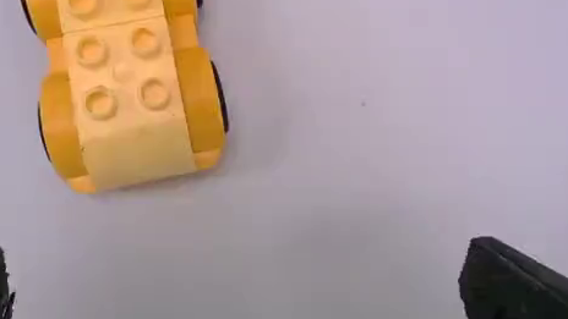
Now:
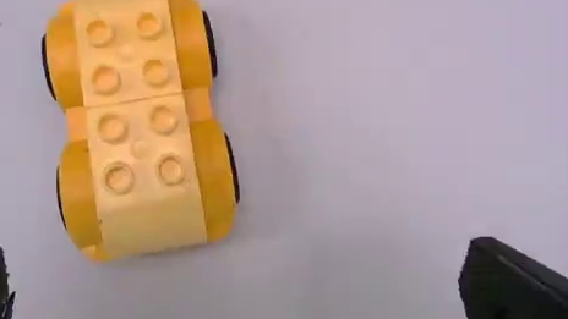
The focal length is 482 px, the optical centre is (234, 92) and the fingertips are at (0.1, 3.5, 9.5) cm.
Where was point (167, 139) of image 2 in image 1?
[150, 63]
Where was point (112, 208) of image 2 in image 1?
[94, 134]
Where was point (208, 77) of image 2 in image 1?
[193, 5]
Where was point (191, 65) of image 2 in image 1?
out of view
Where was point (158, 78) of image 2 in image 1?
[138, 0]
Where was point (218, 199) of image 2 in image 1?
[205, 127]
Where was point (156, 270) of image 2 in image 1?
[145, 204]
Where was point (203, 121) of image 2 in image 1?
[188, 48]
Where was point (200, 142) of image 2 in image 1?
[185, 69]
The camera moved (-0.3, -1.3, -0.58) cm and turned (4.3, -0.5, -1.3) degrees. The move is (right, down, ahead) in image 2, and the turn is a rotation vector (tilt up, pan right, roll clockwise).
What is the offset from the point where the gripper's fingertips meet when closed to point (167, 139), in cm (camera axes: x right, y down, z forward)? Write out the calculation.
Same point in image 1: (150, 63)
Lens distortion: small
Corrected for the turn = (150, 63) rotated by (-4.3, 0.5, 1.3) degrees = (155, 97)
Shift in y = 97 - 139 = -42 px
Pixels from centre = 97 - 92 = 5 px
Depth = (focal length · move down - pixels from centre · move ahead) / shift = (482 · (-1.3) - 5 · (-0.58)) / (-42) = (-626.6 - (-2.9)) / (-42) = -623.7 / (-42) = 14.9 cm
Right of the camera = (x - centre x) · depth / focal length = (167 - 234) · 14.9 / 482 = -2.1 cm
Down from the camera = (y - centre y) · depth / focal length = (139 - 92) · 14.9 / 482 = 1.5 cm
From the fingertips = (right, down, depth) - fingertips = (-2.1, 1.5, 14.9) - (0.1, 3.5, 9.5) = (-2.2, -2.0, 5.4) cm
Would closing now pinch that exact spot? no
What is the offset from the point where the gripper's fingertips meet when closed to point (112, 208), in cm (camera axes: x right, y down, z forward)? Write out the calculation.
Same point in image 1: (94, 134)
Lens distortion: small
Corrected for the turn = (94, 134) rotated by (-4.3, 0.5, 1.3) degrees = (96, 167)
Shift in y = 167 - 208 = -41 px
Pixels from centre = 167 - 92 = 75 px
Depth = (focal length · move down - pixels from centre · move ahead) / shift = (482 · (-1.3) - 75 · (-0.58)) / (-41) = (-626.6 - (-43.5)) / (-41) = -583.1 / (-41) = 14.2 cm
Right of the camera = (x - centre x) · depth / focal length = (112 - 234) · 14.2 / 482 = -3.6 cm
Down from the camera = (y - centre y) · depth / focal length = (208 - 92) · 14.2 / 482 = 3.4 cm
From the fingertips = (right, down, depth) - fingertips = (-3.6, 3.4, 14.2) - (0.1, 3.5, 9.5) = (-3.7, -0.1, 4.7) cm
Would closing now pinch that exact spot? no
